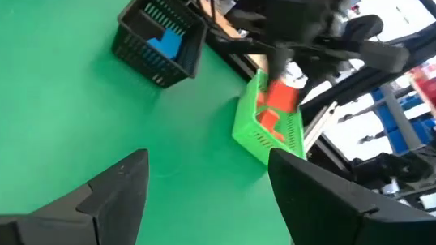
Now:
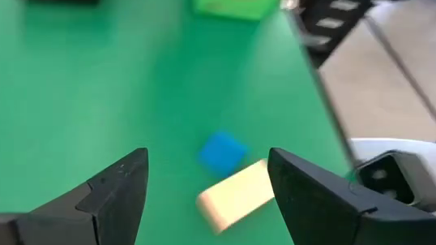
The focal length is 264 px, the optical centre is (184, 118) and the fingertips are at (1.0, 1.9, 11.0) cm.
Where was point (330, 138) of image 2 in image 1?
out of view
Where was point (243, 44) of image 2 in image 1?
[252, 181]
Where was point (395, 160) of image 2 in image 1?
out of view
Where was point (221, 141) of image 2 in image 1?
out of view
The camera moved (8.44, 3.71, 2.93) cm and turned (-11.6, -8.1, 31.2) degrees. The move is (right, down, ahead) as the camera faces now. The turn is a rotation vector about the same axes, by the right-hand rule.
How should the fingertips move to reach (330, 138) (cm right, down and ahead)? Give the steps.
Match in image 1: out of view, so can't triangulate
Depth by eye ~ 27.4 cm
Right of the camera = (x - centre x) * depth / focal length = (330 - 184) * 27.4 / 264 = 15.2 cm
Down from the camera = (y - centre y) * depth / focal length = (138 - 118) * 27.4 / 264 = 2.1 cm
Offset = (right, down, depth) - fingertips = (15.2, 2.1, 27.4) - (1.0, 1.9, 11.0) = (14.2, 0.2, 16.4) cm
Between the fingers? no
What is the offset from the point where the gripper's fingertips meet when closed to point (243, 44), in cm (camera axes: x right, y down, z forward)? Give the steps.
Match in image 1: (252, 181)
Lens distortion: small
Corrected for the turn = (252, 181) rotated by (11.6, 8.1, -31.2) degrees = (301, 75)
Disparity in x = 301 - 243 = 58 px
Pixels from centre = 301 - 184 = 117 px
Depth = (focal length * move right - pixels from centre * move ahead) / disparity = (264 * 8.44 - 117 * 2.93) / 58 = (2228.16 - 342.81) / 58 = 1885.35 / 58 = 32.5 cm
Right of the camera = (x - centre x) * depth / focal length = (243 - 184) * 32.5 / 264 = 7.3 cm
Down from the camera = (y - centre y) * depth / focal length = (44 - 118) * 32.5 / 264 = -9.1 cm
Offset = (right, down, depth) - fingertips = (7.3, -9.1, 32.5) - (1.0, 1.9, 11.0) = (6.3, -11.0, 21.5) cm
Between the fingers? no
